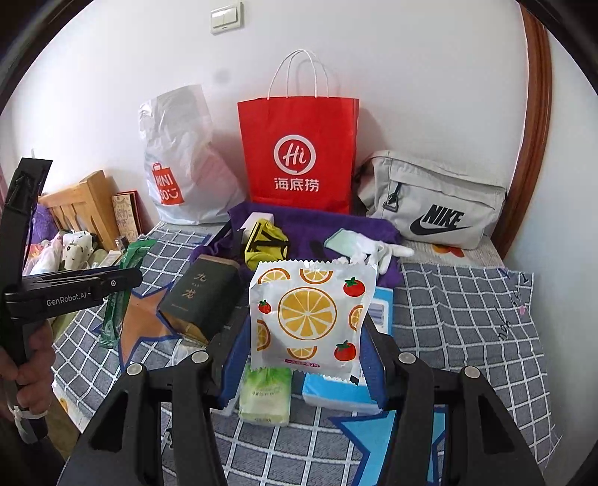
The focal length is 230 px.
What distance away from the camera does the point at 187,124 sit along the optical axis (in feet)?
1.160

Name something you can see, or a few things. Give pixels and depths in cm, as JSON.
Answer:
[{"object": "black swoosh", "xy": [422, 231], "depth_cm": 44.1}, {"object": "pale green small tissue pack", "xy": [265, 395], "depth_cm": 22.3}]

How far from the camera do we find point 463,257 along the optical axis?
0.425 metres

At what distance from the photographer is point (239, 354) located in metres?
0.082

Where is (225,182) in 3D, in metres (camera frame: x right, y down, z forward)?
(-0.177, -0.163, 0.481)

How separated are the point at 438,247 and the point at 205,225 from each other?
1.791ft

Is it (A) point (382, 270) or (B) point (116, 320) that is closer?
(B) point (116, 320)

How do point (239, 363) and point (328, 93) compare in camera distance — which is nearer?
point (239, 363)

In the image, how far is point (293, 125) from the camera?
0.390 metres

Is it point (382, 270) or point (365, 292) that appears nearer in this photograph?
point (365, 292)

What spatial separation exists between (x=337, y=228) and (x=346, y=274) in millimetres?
385

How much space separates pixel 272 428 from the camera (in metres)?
0.209

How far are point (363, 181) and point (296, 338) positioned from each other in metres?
0.453

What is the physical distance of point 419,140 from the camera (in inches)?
18.02

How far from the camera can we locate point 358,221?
1.551ft

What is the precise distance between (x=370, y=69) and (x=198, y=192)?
0.473 meters

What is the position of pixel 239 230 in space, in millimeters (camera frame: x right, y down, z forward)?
(-127, -47, 442)

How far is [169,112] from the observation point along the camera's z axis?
32.1 centimetres
